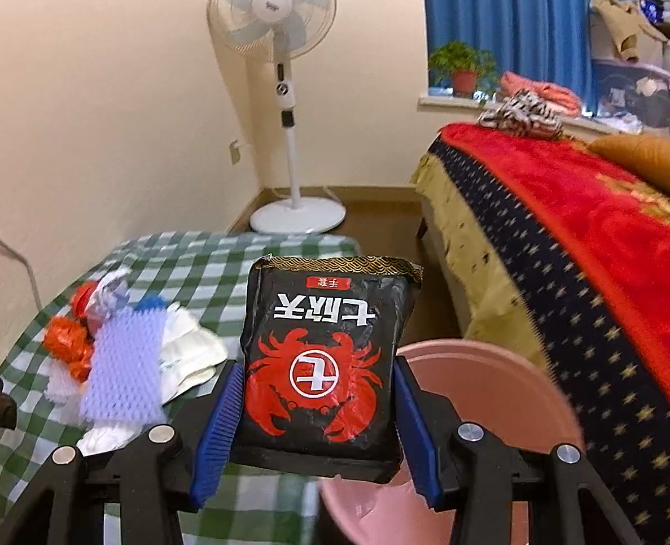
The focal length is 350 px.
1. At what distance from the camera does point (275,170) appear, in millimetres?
1553 mm
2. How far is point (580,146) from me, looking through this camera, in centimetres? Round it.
76 cm
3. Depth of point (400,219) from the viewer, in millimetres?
1440 mm
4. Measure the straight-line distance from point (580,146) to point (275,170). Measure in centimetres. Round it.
126 cm
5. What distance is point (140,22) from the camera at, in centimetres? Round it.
57 cm
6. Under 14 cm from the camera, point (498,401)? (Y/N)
N
